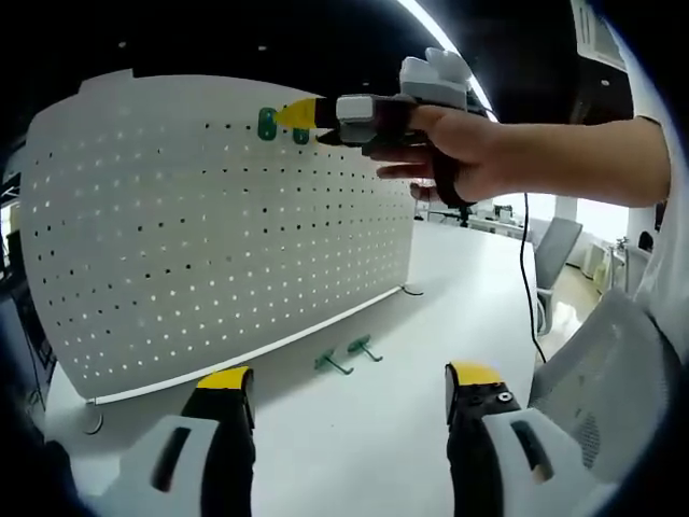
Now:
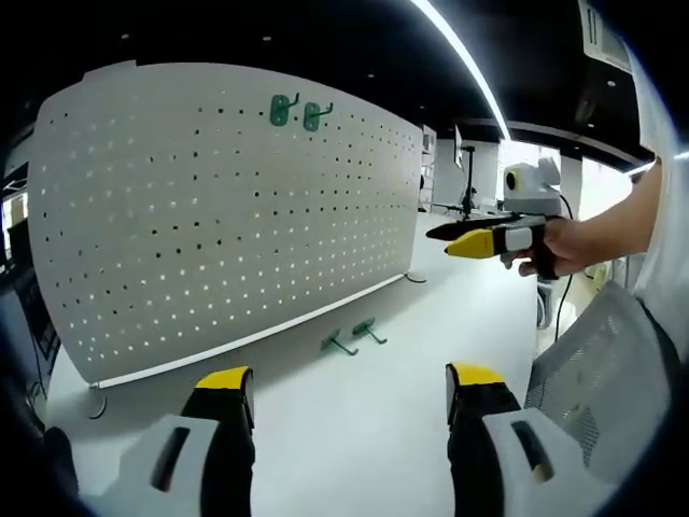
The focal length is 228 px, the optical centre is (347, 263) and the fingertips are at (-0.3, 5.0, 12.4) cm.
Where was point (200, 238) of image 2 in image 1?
[203, 255]
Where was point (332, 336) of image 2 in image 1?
[326, 355]
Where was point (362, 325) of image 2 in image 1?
[357, 343]
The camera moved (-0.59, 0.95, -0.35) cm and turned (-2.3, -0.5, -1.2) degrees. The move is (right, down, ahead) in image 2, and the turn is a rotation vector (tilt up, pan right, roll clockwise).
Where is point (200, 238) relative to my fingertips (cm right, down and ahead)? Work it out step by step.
Match in image 1: (203, 255)
Lens distortion: too large to triangulate
Depth: about 21.9 cm
Right of the camera: about -16.6 cm
Down from the camera: about -2.8 cm
From the fingertips = (right, down, depth) - fingertips = (-16.6, -2.8, 21.9) - (-0.3, 5.0, 12.4) = (-16.3, -7.8, 9.5) cm
Between the fingers? no
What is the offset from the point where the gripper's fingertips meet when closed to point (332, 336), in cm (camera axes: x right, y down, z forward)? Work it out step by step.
Match in image 1: (326, 355)
Lens distortion: small
With the camera's turn undone = (326, 355) rotated by (2.3, 0.5, 1.2) degrees = (327, 344)
Parallax in y = 344 - 336 = 8 px, too small to triangulate
Depth: about 31.5 cm
Right of the camera: about -2.2 cm
Down from the camera: about 10.5 cm
From the fingertips = (right, down, depth) - fingertips = (-2.2, 10.5, 31.5) - (-0.3, 5.0, 12.4) = (-1.9, 5.5, 19.1) cm
Between the fingers? no
